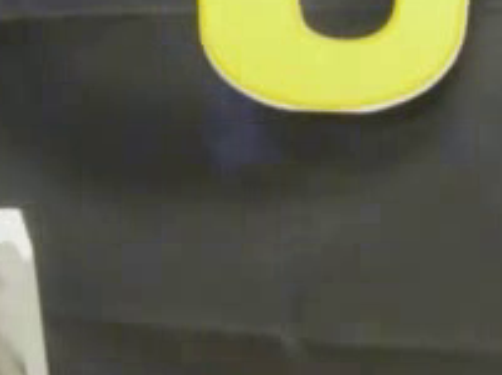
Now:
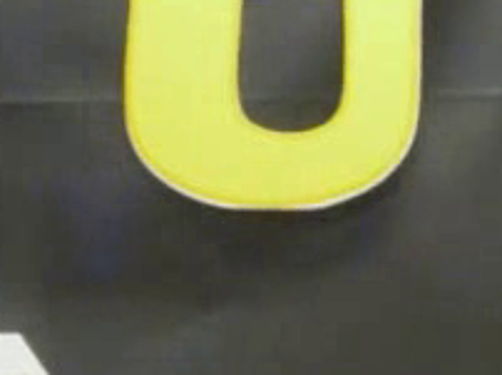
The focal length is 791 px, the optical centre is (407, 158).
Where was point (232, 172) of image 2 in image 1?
[292, 76]
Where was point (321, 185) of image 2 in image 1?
[374, 89]
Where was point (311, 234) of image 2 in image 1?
[365, 137]
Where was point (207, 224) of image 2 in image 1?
[270, 126]
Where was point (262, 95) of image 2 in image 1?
[320, 6]
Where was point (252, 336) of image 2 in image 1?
[309, 233]
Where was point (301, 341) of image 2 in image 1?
[354, 240]
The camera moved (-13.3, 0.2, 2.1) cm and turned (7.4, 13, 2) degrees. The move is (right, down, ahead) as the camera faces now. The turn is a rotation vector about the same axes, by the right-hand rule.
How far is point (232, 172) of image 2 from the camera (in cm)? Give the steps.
Match in image 1: (292, 76)
Lens distortion: too large to triangulate
Depth by eye ≈ 78.1 cm
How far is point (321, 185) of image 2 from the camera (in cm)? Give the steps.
Match in image 1: (374, 89)
Lens distortion: too large to triangulate
Depth by eye ≈ 78.3 cm
